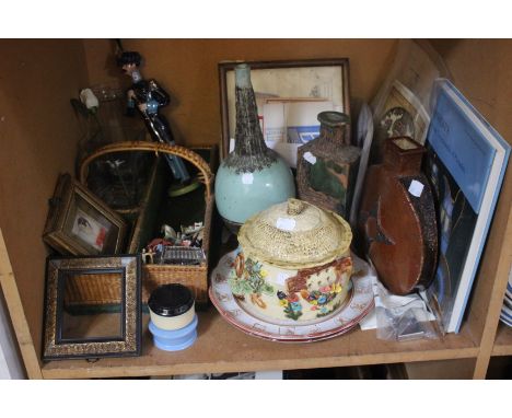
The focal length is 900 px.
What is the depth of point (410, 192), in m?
1.335
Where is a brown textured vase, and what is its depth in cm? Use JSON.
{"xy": [399, 219], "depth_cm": 135.7}
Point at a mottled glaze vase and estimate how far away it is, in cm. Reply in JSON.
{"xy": [251, 163], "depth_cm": 143.4}
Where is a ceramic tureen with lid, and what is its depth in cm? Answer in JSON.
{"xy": [292, 264], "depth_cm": 129.0}
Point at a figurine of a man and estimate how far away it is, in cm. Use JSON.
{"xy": [150, 108], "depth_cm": 153.5}
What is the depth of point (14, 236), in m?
1.222
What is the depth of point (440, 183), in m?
1.343
